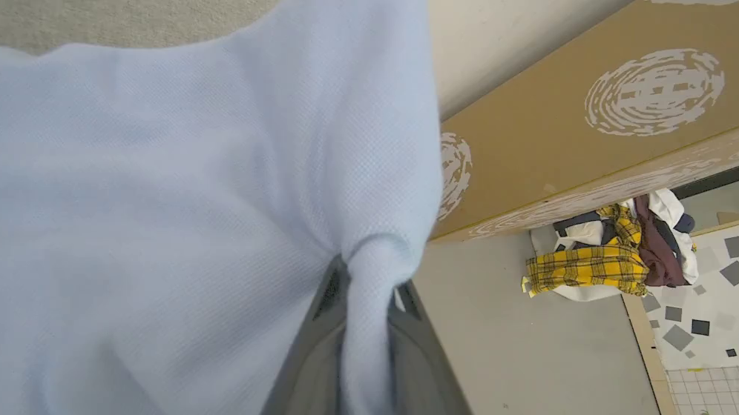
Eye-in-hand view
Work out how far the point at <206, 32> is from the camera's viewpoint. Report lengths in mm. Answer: Approximately 256 mm.
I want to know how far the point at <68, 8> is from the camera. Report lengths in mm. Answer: It's about 199 mm away.
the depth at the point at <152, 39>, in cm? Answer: That's 22.5 cm.
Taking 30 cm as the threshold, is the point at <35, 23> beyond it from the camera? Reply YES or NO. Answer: NO
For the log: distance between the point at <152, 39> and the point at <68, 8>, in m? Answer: I'd say 0.043 m.
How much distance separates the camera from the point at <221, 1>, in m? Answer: I'd say 0.281 m.
